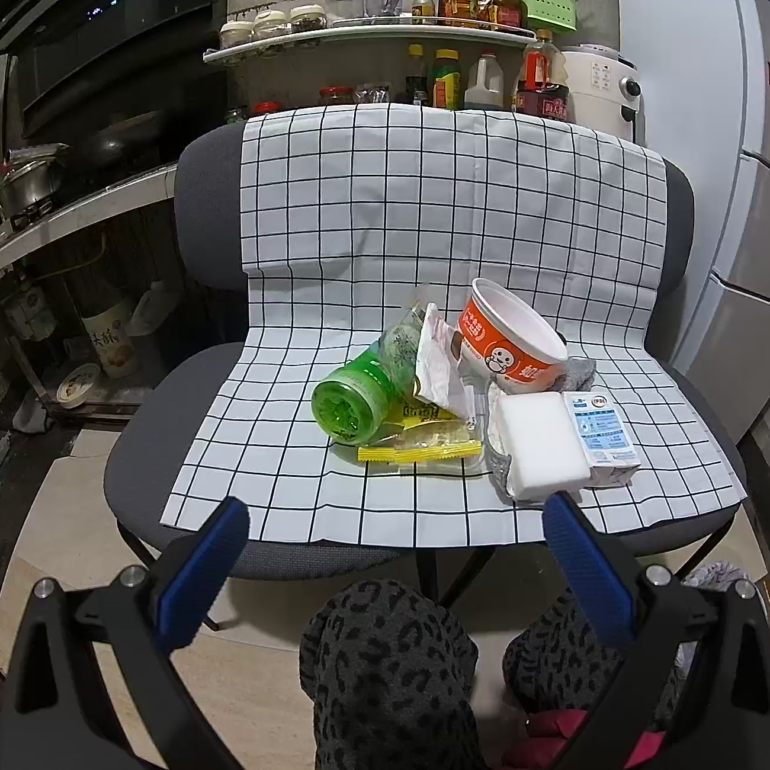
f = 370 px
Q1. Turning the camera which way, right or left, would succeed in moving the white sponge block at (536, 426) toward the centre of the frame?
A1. right

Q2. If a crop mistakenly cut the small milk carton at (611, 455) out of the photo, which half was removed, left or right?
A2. right

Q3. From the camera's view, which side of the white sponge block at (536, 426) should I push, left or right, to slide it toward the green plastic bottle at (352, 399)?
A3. right

